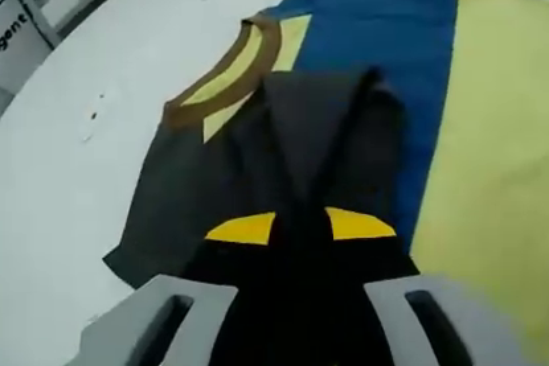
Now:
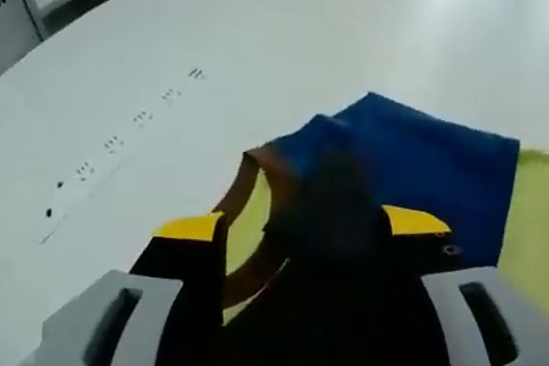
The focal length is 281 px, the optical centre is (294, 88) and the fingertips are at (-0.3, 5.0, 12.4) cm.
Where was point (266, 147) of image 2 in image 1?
[258, 14]
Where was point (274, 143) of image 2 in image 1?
[263, 11]
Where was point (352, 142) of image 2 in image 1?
out of view
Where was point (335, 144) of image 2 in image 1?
[306, 1]
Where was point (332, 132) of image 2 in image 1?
out of view
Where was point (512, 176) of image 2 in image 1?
out of view
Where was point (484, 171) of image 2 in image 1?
out of view
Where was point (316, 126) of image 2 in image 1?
out of view
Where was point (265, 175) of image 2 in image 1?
[257, 27]
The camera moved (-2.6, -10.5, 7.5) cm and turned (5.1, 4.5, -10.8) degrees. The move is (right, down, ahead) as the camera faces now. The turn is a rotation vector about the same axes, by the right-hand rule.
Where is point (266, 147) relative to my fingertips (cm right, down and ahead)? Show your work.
Match in image 1: (258, 14)
Lens distortion: small
With the camera's turn undone = (258, 14) rotated by (-5.1, -4.5, 10.8) degrees = (249, 32)
Shift in y = 32 - 147 = -115 px
Pixels from centre = 32 - 88 = -56 px
Depth = (focal length · move down - pixels from centre · move ahead) / shift = (281 · (-10.5) - (-56) · 7.5) / (-115) = (-2950.5 - (-420)) / (-115) = -2530.5 / (-115) = 22.0 cm
Right of the camera = (x - centre x) · depth / focal length = (266 - 294) · 22.0 / 281 = -2.2 cm
Down from the camera = (y - centre y) · depth / focal length = (147 - 88) · 22.0 / 281 = 4.6 cm
Offset = (right, down, depth) - fingertips = (-2.2, 4.6, 22.0) - (-0.3, 5.0, 12.4) = (-1.9, -0.4, 9.6) cm
If I closed now, would that point be between the fingertips? no
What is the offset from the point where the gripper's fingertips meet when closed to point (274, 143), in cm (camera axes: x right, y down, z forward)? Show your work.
Match in image 1: (263, 11)
Lens distortion: small
With the camera's turn undone = (263, 11) rotated by (-5.1, -4.5, 10.8) degrees = (254, 30)
Shift in y = 30 - 143 = -113 px
Pixels from centre = 30 - 88 = -58 px
Depth = (focal length · move down - pixels from centre · move ahead) / shift = (281 · (-10.5) - (-58) · 7.5) / (-113) = (-2950.5 - (-435)) / (-113) = -2515.5 / (-113) = 22.3 cm
Right of the camera = (x - centre x) · depth / focal length = (274 - 294) · 22.3 / 281 = -1.6 cm
Down from the camera = (y - centre y) · depth / focal length = (143 - 88) · 22.3 / 281 = 4.4 cm
Offset = (right, down, depth) - fingertips = (-1.6, 4.4, 22.3) - (-0.3, 5.0, 12.4) = (-1.3, -0.6, 9.9) cm
If I closed now, would that point be between the fingertips? no
